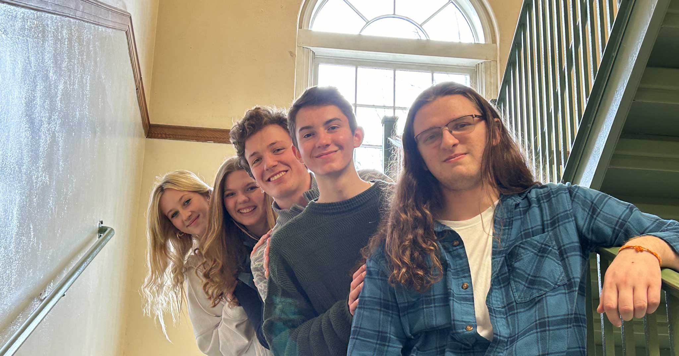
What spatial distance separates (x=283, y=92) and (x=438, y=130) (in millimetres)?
3421

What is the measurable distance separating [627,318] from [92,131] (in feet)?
7.24

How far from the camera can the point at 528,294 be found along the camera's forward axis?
133 centimetres

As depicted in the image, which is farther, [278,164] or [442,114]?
[278,164]

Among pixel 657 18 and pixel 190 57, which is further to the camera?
pixel 190 57

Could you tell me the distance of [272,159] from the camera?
76.7 inches

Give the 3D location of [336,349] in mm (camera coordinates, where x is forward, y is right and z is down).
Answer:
(1562, -8, 456)

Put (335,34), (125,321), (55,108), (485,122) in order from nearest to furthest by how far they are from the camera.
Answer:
(485,122)
(55,108)
(125,321)
(335,34)

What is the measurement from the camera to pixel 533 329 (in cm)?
129

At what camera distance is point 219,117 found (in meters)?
4.67

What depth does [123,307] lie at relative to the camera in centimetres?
407

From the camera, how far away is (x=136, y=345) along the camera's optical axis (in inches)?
167

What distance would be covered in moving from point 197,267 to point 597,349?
1637mm

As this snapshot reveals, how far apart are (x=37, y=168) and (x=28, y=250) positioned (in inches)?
9.7

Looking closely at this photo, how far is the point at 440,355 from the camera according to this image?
1.34 m

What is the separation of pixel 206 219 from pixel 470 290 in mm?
1417

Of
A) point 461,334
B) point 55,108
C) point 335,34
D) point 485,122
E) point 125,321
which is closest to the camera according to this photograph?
point 461,334

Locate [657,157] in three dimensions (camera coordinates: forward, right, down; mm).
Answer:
(2260, 1226, -79)

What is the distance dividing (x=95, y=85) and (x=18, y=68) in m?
1.03

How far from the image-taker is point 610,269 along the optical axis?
1.21 meters

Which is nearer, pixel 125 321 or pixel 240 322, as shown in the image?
pixel 240 322

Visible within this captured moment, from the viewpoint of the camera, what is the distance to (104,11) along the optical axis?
8.15ft

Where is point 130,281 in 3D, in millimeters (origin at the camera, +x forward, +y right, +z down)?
(4273, -1520, 750)
